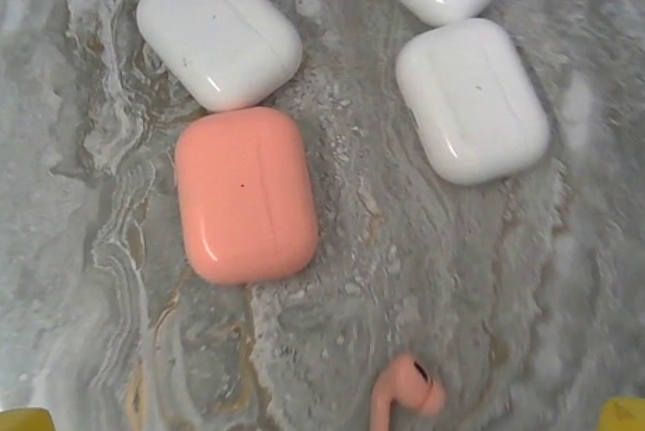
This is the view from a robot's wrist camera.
### Using clock directions with 12 straight ahead, is the white case near [218, 31] nearer 9 o'clock or 3 o'clock for someone in front of the camera facing it?
(1) 9 o'clock
(2) 3 o'clock
2

### To slide the white case near [218, 31] toward the centre of the photo, which side of it should you push on, left or right?
(1) right
(2) left
2

